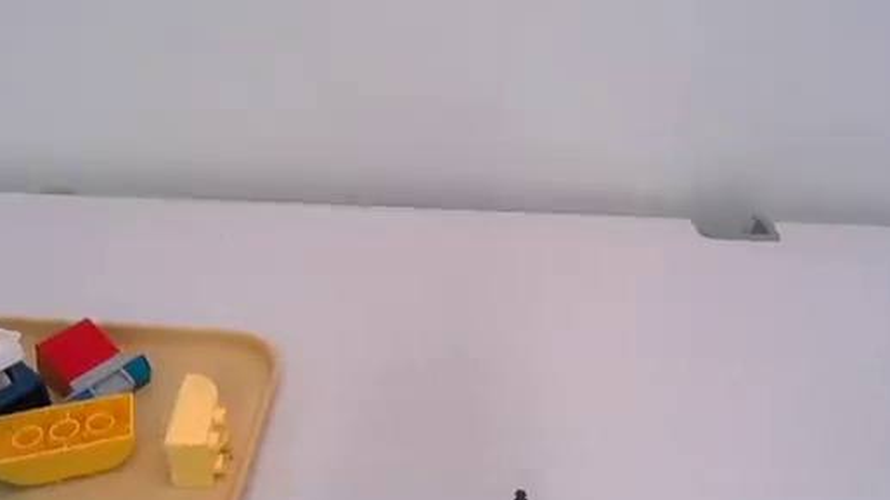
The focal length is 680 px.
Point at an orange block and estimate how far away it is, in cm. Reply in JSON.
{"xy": [66, 442], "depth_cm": 32.4}
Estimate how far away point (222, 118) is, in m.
0.544
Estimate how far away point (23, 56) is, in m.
0.516
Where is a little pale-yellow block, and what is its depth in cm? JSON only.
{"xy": [191, 431], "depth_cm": 31.7}
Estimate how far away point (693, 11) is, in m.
0.491
